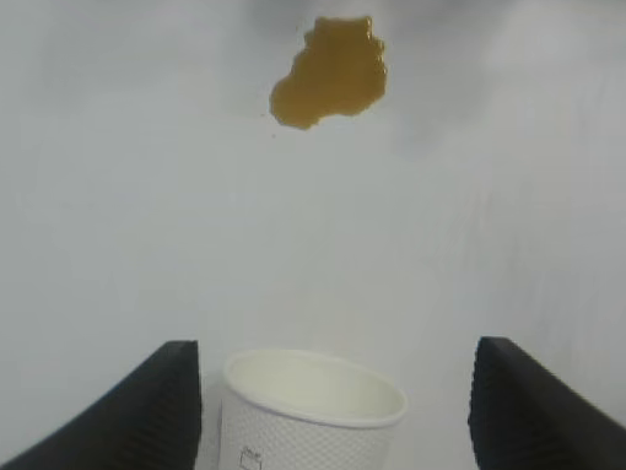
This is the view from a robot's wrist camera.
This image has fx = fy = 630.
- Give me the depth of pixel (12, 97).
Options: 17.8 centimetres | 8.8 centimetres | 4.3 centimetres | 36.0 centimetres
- 36.0 centimetres
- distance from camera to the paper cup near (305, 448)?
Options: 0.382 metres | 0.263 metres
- 0.263 metres
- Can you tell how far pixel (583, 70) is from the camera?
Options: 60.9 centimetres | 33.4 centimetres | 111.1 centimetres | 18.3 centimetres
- 33.4 centimetres
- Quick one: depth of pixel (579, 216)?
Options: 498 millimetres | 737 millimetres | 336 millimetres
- 336 millimetres
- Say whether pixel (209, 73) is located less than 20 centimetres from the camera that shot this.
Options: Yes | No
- No
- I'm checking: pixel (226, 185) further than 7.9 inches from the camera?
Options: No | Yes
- Yes
